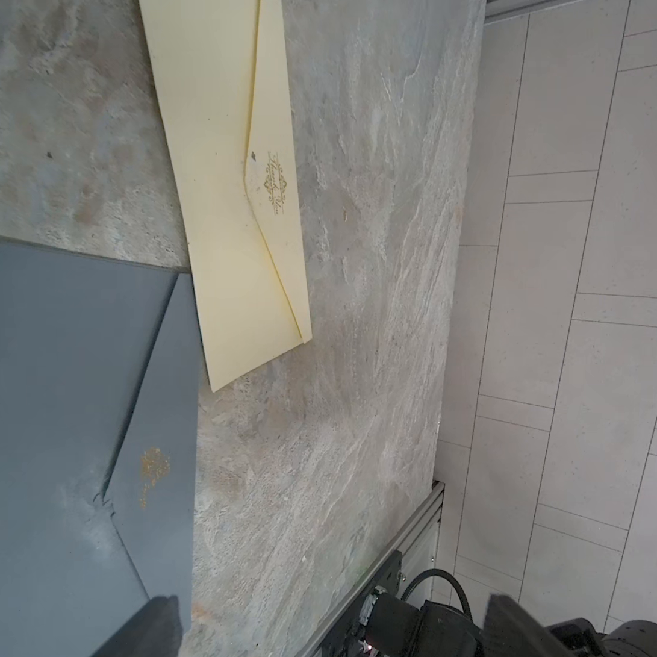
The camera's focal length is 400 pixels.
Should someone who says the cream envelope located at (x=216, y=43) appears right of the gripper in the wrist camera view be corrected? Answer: Yes.
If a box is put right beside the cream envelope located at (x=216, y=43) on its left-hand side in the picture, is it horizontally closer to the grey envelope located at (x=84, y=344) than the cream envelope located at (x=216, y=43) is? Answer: Yes.
